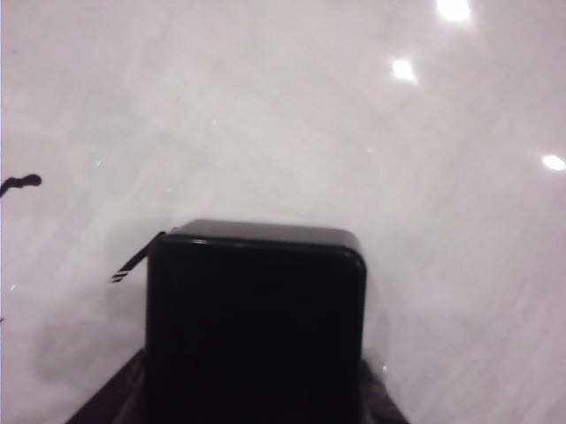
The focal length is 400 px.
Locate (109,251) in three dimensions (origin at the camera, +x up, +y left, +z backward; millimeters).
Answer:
(-12, 53, -119)

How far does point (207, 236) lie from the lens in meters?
0.095

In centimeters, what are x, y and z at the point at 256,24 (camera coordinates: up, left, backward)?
(5.0, 0.9, -10.9)

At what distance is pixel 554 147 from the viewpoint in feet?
0.360

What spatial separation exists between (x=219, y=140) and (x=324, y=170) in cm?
3.1

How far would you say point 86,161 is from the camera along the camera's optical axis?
0.116m

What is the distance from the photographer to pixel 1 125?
116 millimetres

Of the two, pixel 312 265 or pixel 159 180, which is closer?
pixel 312 265

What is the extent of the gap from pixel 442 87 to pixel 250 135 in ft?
0.176

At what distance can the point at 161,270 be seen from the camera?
9.3 cm

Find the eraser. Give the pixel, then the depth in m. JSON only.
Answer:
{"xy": [256, 327], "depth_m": 0.095}

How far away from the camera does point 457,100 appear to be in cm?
10.9

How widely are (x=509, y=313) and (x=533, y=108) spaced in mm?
58

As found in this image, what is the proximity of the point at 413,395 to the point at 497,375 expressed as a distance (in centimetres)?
2.5

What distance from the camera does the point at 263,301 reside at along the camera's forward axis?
9.5 centimetres

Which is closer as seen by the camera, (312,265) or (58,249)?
(312,265)

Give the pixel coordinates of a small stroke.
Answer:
[133,261]

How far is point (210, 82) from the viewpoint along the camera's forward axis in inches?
4.39
